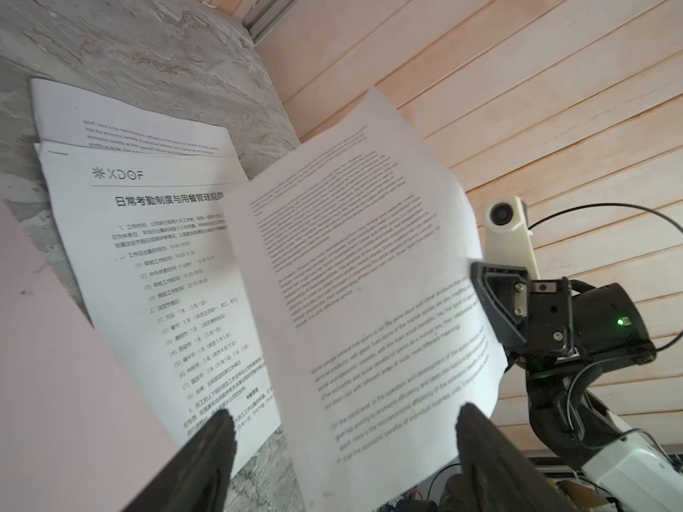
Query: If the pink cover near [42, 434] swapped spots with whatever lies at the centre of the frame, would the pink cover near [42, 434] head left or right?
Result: right
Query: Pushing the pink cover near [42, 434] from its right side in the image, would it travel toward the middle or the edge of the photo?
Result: the edge
